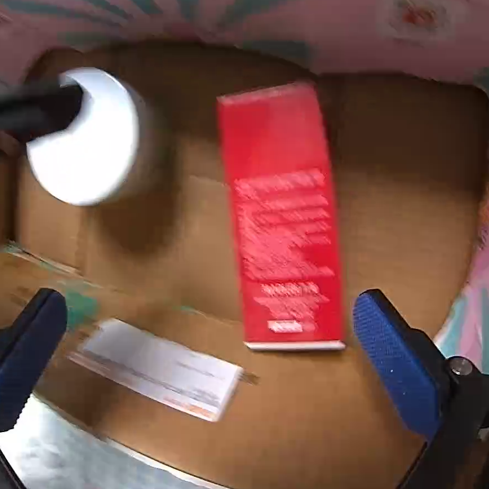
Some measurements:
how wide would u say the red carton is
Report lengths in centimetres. My estimate is 3.7 centimeters.
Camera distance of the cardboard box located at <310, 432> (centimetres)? It's 9.6 centimeters away.
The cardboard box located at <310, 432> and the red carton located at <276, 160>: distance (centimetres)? 10.0 centimeters or so.
